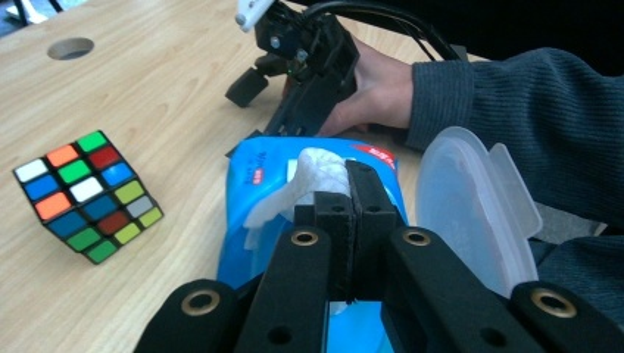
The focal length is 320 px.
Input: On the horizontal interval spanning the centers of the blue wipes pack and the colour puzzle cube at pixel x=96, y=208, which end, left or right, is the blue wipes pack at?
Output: Right
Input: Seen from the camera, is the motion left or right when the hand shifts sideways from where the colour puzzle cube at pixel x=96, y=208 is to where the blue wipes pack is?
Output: Right
